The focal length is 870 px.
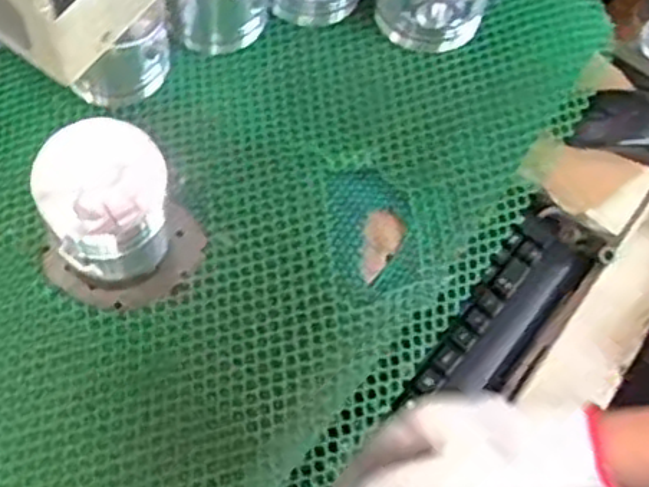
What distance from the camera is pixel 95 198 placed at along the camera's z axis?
55.5 centimetres

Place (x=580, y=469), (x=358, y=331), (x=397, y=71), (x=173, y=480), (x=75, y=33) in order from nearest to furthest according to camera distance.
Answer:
(x=75, y=33), (x=580, y=469), (x=173, y=480), (x=358, y=331), (x=397, y=71)

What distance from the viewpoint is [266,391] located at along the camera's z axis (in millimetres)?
626

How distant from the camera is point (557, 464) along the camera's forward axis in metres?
0.47

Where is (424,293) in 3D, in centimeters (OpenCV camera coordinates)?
(7.1, 3.7, 68.2)

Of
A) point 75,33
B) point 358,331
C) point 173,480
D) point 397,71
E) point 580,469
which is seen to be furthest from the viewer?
point 397,71

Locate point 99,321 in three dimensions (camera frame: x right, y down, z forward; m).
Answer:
(-0.165, 0.057, 0.624)

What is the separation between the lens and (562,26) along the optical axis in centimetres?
79.8

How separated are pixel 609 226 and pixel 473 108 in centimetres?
16.3

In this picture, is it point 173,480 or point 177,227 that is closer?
point 173,480

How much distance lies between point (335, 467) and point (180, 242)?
7.86 inches

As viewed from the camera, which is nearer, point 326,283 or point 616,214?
point 326,283

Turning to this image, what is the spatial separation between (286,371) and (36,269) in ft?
0.66

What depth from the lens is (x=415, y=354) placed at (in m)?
0.67

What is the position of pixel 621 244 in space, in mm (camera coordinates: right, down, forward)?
(242, -1, 790)

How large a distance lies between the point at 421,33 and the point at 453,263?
201 millimetres

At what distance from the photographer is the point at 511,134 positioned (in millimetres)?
741

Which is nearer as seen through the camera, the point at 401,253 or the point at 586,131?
the point at 401,253

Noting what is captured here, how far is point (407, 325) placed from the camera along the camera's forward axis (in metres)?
0.67

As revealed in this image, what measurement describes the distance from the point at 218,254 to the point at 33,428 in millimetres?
185

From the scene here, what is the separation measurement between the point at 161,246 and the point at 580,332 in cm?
35.1

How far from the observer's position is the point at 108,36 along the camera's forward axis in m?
0.33

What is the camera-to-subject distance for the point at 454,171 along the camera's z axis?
0.72 meters
